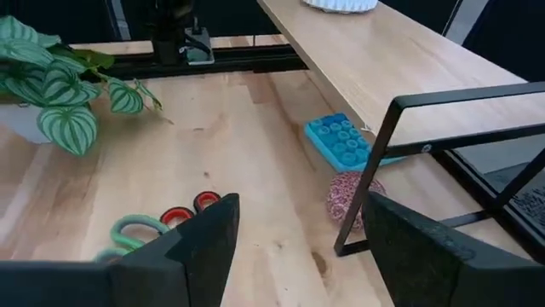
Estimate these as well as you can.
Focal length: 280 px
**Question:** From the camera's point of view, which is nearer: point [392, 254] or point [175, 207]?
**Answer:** Point [392, 254].

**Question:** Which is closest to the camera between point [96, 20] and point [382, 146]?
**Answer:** Point [382, 146].

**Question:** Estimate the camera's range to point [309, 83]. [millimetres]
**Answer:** About 542 millimeters.

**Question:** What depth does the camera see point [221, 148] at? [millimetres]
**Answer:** About 391 millimeters.

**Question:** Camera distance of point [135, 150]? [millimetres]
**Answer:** About 378 millimeters.

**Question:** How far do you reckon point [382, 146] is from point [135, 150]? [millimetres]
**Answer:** About 327 millimeters.

